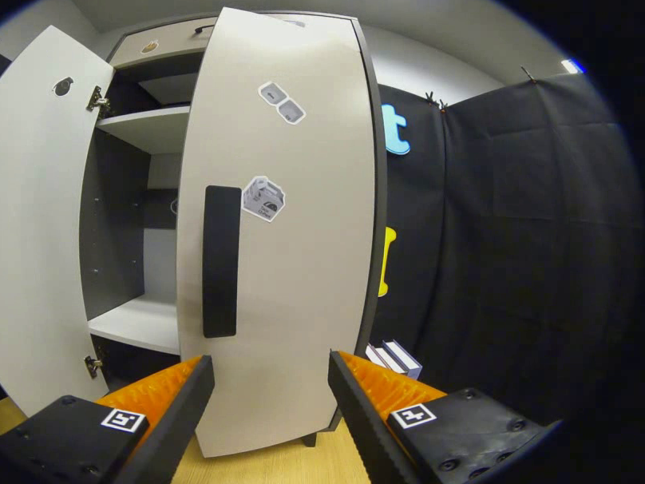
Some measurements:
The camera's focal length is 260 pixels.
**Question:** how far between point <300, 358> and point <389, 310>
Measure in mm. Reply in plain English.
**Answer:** The distance is about 827mm.

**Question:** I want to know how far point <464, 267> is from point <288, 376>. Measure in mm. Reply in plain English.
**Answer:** That's roughly 987mm.

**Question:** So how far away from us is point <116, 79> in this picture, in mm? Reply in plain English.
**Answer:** Point <116, 79> sits about 290mm away.

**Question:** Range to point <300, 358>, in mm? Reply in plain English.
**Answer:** That's 323mm.

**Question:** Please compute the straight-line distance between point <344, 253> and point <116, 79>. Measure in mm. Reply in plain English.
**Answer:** It's about 599mm.

